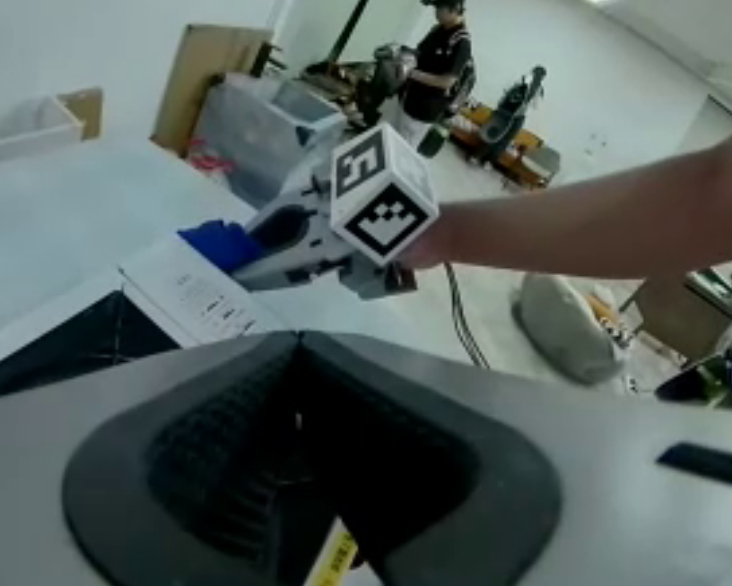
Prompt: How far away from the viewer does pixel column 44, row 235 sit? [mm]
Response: It's roughly 348 mm from the lens.

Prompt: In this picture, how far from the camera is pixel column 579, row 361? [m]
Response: Pixel column 579, row 361 sits about 2.597 m away.

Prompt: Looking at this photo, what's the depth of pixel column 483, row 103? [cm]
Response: Looks like 462.7 cm.

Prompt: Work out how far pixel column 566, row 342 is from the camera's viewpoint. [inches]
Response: 101.8 in, roughly.

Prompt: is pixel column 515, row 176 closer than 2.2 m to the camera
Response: no

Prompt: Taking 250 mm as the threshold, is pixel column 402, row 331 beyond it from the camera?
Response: yes

